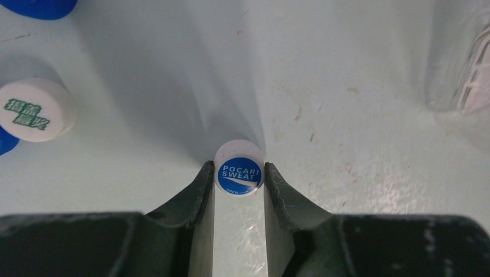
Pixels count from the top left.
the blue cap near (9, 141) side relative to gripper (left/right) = left
